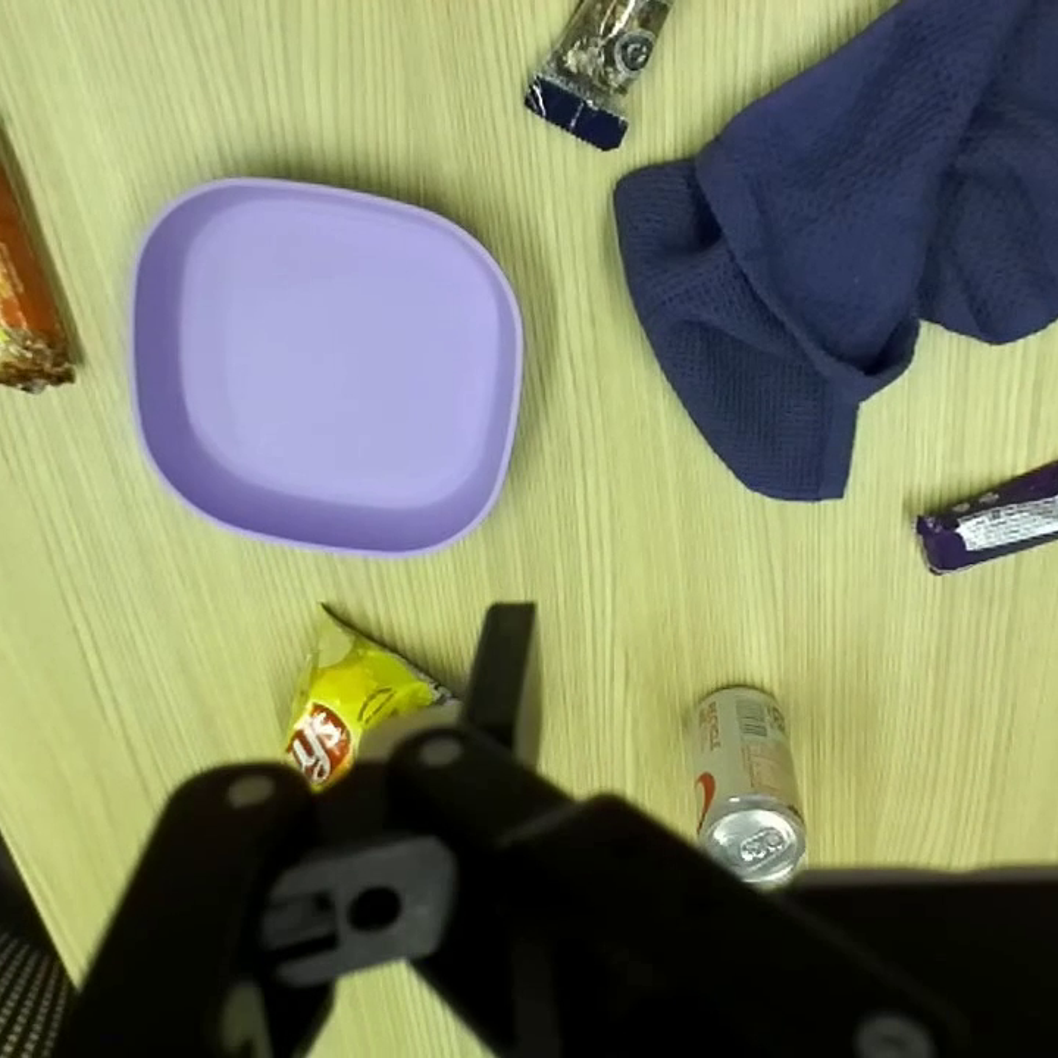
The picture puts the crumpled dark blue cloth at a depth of 459 millimetres.
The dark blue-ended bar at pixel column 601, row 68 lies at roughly 460 millimetres from the camera.
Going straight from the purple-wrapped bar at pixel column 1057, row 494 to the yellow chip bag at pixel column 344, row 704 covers 395 millimetres.
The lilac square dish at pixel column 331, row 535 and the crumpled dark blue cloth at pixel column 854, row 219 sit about 309 millimetres from each other.
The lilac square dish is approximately 186 millimetres in width.
